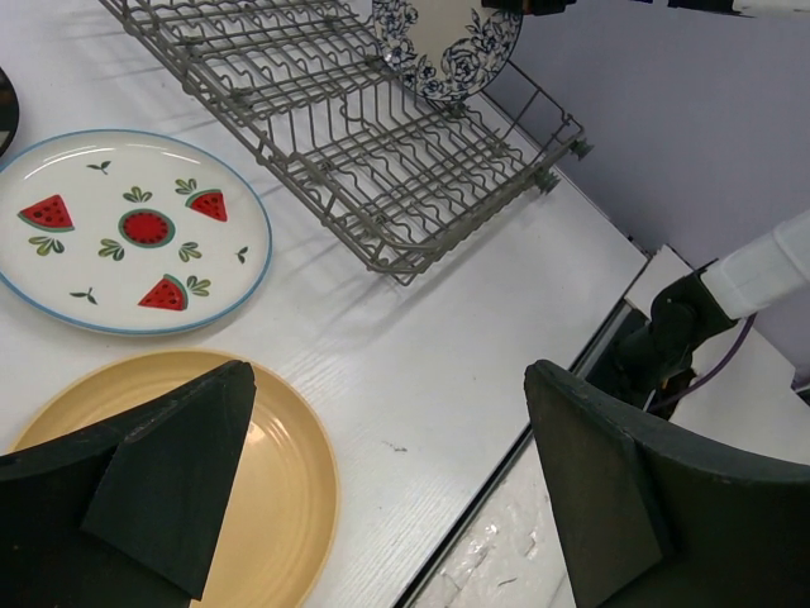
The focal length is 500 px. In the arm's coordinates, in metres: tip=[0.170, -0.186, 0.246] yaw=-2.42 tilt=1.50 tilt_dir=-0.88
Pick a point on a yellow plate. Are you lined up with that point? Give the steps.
Yellow plate: pixel (276, 535)
Spot straight below the gripper: (253, 523)
Gap right in the picture: about 0.016 m
Gap up in the picture: about -0.006 m
Picture right, in the arm's axes = (cos(yaw), sin(yaw)) = (cos(-2.42), sin(-2.42)) = (-0.751, -0.661)
Picture up, in the arm's axes = (-sin(yaw), cos(yaw)) = (0.661, -0.751)
Move = gap right * picture right + gap up * picture up = 0.016 * (-0.751, -0.661) + (-0.006) * (0.661, -0.751) = (-0.016, -0.006) m
Goal = tip + move = (0.170, -0.186) + (-0.016, -0.006) = (0.154, -0.192) m
Length of the move = sqrt((-0.016)^2 + (-0.006)^2) = 0.017 m
Lined up (within 0.02 m)? 0.017 < 0.02, so yes
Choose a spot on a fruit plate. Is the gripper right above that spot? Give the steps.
Fruit plate: pixel (136, 234)
Spot straight below the gripper: (253, 523)
Gap right in the picture: about -0.132 m
Gap up in the picture: about 0.208 m
Picture right, in the arm's axes = (cos(yaw), sin(yaw)) = (cos(-2.42), sin(-2.42)) = (-0.751, -0.661)
Picture up, in the arm's axes = (-sin(yaw), cos(yaw)) = (0.661, -0.751)
Move = gap right * picture right + gap up * picture up = -0.132 * (-0.751, -0.661) + 0.208 * (0.661, -0.751) = (0.237, -0.069) m
Goal = tip + move = (0.170, -0.186) + (0.237, -0.069) = (0.407, -0.255) m
Length of the move = sqrt(0.237^2 + (-0.069)^2) = 0.247 m
Lined up (within 0.02 m)? 0.247 >= 0.02, so no
